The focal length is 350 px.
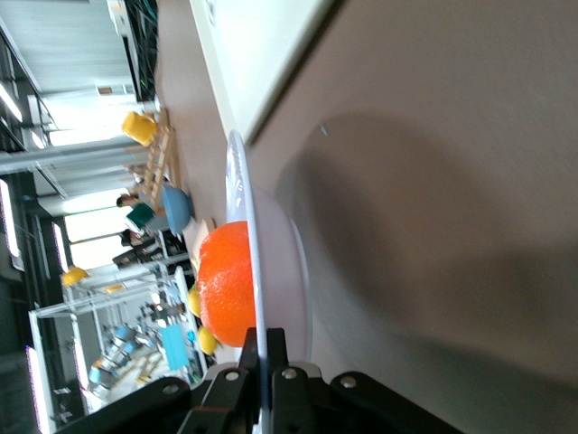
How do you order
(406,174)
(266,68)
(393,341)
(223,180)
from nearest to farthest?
(406,174), (393,341), (266,68), (223,180)

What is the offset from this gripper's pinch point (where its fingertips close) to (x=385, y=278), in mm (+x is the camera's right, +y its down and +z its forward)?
(67, -24, 45)

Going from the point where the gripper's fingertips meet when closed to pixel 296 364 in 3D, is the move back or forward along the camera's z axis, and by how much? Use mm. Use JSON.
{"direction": "back", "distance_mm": 28}

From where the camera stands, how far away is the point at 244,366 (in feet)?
0.412

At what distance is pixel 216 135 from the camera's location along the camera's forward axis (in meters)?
0.517

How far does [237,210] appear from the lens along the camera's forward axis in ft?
0.871

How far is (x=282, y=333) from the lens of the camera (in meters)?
0.151

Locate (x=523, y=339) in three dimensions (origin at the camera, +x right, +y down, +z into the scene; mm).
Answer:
(91, 47, 136)

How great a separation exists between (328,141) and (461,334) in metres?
0.140

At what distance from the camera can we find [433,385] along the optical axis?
0.187 metres

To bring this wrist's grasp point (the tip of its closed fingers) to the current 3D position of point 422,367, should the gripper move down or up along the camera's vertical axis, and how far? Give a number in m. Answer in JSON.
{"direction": "down", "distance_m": 0.023}

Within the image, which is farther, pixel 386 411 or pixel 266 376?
pixel 266 376

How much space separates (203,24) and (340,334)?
0.392 metres

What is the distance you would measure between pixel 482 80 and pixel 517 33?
0.058 feet

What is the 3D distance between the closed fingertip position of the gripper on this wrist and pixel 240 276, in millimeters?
38

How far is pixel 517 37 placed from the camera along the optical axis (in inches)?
4.53

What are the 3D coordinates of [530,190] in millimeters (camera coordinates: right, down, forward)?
(84, -10, 122)

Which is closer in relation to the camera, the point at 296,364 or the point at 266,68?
the point at 296,364

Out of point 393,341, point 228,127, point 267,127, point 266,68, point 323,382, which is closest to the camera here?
point 323,382

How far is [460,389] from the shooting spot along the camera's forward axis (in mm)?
171

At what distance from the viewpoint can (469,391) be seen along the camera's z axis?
0.543ft

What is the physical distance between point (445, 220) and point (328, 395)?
9.4 cm

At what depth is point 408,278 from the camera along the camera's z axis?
0.190m

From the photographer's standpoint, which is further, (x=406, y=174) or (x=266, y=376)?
(x=406, y=174)

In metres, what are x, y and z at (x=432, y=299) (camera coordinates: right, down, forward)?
(0.072, 0.041, 0.177)

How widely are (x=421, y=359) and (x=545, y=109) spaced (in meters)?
0.139

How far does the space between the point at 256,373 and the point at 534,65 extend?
14.3 centimetres
